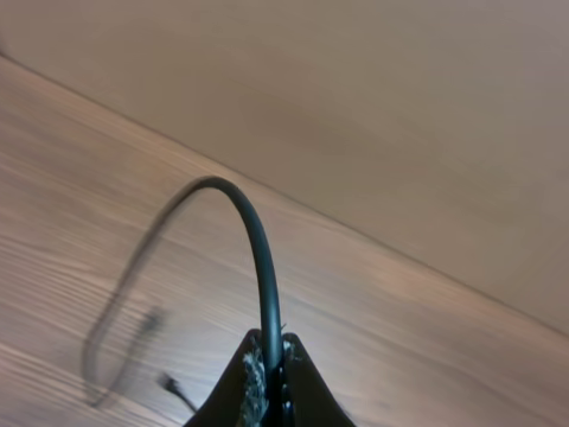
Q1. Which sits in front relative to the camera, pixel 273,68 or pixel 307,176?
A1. pixel 273,68

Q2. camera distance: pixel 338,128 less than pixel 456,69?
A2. No

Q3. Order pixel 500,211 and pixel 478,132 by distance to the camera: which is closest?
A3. pixel 478,132

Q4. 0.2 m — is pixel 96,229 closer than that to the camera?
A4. No

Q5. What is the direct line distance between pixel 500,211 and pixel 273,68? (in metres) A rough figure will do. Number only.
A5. 0.38

